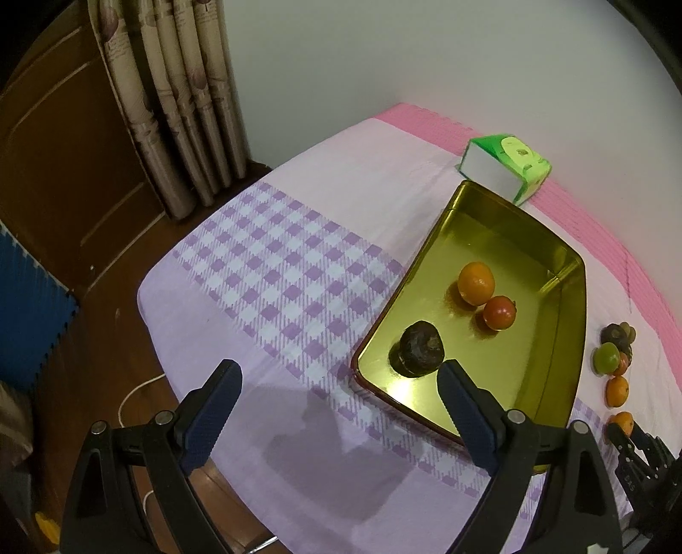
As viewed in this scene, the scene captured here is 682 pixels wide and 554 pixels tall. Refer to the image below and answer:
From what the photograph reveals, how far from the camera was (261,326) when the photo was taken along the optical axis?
0.687 feet

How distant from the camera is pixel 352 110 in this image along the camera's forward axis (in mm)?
562

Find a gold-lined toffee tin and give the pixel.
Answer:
(567, 337)

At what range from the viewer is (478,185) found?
23.9cm

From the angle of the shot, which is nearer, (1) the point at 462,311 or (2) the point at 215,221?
(1) the point at 462,311

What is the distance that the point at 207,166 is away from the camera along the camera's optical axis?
0.862 metres

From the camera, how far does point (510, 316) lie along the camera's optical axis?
0.193m

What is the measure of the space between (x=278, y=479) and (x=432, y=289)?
0.675 feet

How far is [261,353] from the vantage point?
19.9cm

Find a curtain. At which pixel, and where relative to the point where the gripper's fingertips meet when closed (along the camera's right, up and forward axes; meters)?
(179, 97), offset (-0.528, 0.666, 0.436)

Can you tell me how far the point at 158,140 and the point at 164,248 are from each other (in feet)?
1.467

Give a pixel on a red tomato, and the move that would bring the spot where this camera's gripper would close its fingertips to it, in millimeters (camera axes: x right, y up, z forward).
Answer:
[500,313], offset (138, 15, 65)

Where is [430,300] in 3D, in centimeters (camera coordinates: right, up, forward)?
(8.2, -0.9, 22.6)

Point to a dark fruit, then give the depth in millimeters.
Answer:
[420,347], 175 millimeters

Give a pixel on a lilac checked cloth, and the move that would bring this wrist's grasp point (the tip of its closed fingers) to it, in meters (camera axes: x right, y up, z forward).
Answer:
(281, 272), offset (-0.053, 0.050, 0.105)

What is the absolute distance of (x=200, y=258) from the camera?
0.241 meters

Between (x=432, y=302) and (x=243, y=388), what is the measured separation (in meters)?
0.175

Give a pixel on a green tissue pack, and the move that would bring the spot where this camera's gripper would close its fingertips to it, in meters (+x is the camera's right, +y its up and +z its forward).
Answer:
(507, 165), offset (0.210, 0.190, 0.123)

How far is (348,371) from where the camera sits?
0.640 ft

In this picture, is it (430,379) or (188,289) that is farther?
(188,289)

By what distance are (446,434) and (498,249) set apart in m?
0.219

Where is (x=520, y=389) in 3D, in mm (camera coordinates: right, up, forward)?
(165, -91, 186)

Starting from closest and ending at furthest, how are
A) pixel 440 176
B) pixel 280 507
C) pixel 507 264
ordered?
pixel 280 507 < pixel 507 264 < pixel 440 176
